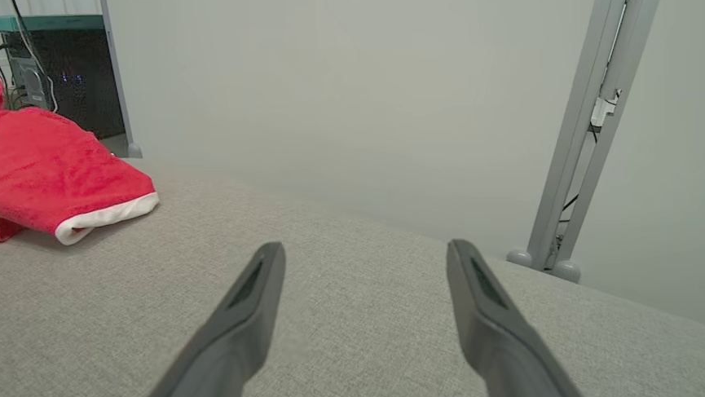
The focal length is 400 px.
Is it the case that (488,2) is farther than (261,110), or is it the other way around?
(261,110)

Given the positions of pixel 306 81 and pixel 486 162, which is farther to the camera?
pixel 306 81

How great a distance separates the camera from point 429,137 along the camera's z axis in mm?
674

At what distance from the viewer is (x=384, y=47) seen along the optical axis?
663 millimetres

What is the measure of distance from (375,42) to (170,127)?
1.940ft

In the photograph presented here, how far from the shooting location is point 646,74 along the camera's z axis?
51.0cm

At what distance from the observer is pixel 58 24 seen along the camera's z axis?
4.941 ft

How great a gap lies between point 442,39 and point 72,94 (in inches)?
64.56

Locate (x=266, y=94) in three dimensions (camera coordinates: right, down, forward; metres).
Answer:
(-0.170, -0.206, 0.817)

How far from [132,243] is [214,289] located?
11.4 centimetres

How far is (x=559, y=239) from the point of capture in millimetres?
644

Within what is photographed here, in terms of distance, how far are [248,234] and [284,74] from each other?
475mm

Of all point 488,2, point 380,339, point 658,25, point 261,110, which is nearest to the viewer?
point 380,339

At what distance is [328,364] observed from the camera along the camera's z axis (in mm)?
238

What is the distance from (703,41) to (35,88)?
192.1 centimetres

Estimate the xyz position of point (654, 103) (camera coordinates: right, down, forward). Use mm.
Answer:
(395, -124, 515)

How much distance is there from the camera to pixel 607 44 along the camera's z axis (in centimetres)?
51.9

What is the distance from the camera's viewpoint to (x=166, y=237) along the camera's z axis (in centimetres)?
37.0

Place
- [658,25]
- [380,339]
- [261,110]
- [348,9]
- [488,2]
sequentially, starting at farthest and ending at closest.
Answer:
1. [261,110]
2. [348,9]
3. [488,2]
4. [658,25]
5. [380,339]

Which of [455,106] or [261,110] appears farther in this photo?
[261,110]

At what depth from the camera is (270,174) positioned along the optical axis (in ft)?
2.910

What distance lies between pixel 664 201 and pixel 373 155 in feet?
1.473

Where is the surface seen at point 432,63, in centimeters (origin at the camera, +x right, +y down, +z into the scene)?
(12.4, -21.0, 63.2)
